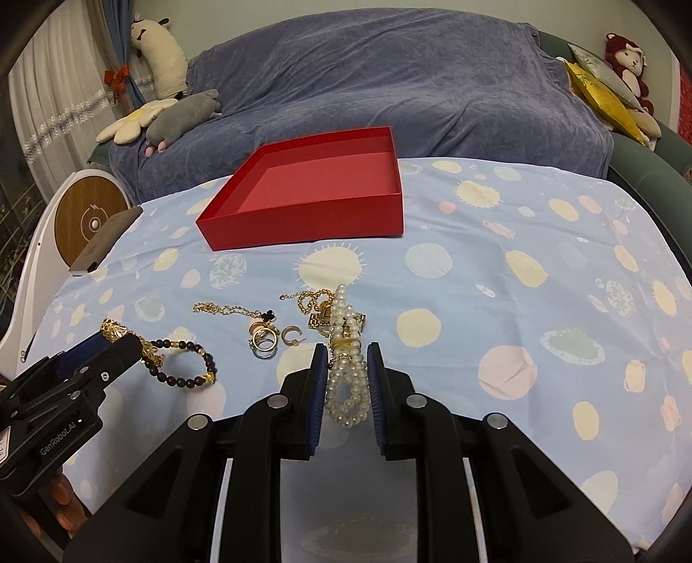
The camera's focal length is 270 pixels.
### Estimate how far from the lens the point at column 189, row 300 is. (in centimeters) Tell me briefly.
Roughly 26.0 cm from the viewpoint.

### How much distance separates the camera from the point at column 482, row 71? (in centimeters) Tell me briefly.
I'd estimate 79.0 cm.

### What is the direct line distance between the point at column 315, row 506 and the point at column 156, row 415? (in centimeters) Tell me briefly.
It comes to 16.0 cm.

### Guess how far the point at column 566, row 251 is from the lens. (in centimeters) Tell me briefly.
22.7 cm, roughly.

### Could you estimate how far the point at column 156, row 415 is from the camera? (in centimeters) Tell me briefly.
Its depth is about 17.1 cm.

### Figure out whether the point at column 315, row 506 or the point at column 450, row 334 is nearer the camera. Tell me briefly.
That would be the point at column 315, row 506.

